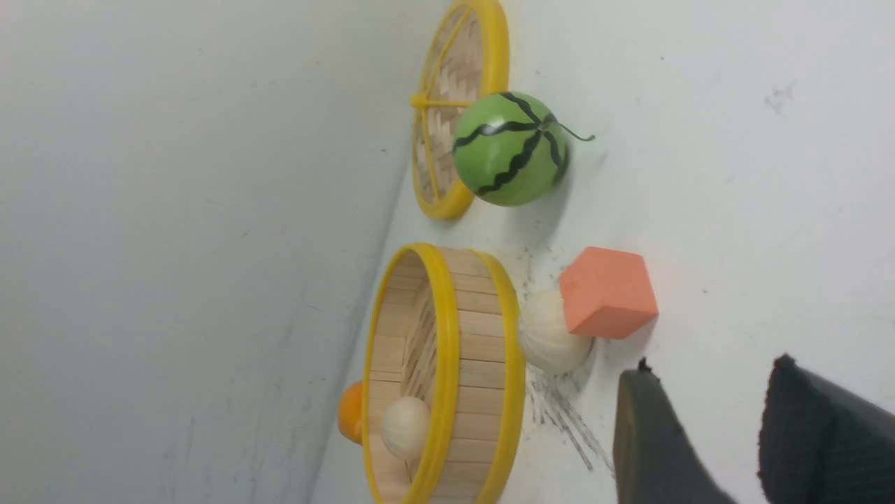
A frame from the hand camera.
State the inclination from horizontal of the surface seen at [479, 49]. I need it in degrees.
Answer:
9°
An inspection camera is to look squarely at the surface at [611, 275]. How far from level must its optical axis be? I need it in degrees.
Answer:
0°
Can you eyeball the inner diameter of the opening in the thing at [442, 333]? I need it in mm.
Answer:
222 millimetres
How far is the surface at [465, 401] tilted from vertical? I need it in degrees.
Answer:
2°
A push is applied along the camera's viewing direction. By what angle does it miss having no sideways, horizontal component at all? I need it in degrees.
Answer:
70°
